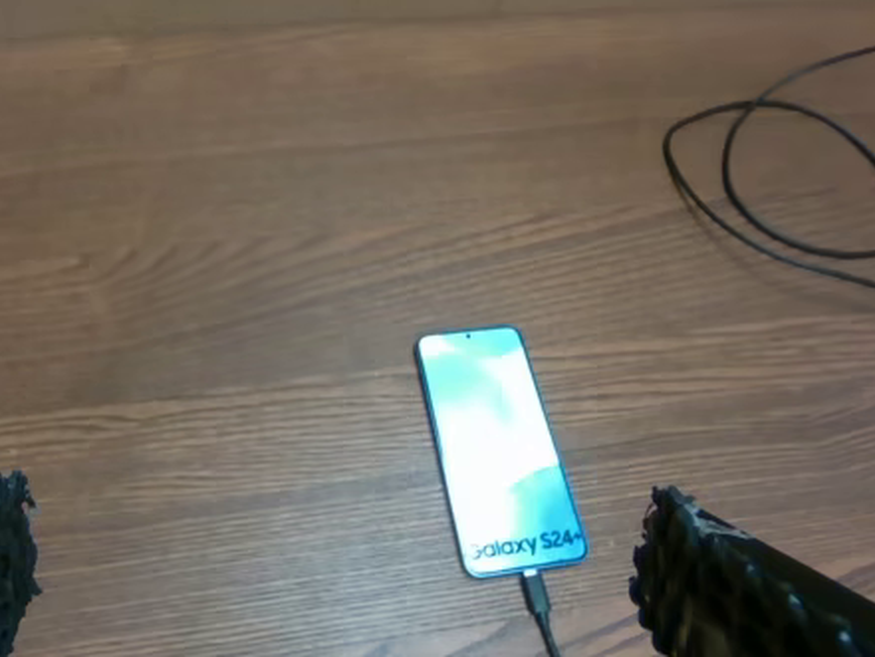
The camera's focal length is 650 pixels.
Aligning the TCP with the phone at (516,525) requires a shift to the right.
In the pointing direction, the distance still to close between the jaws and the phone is twenty-one centimetres.
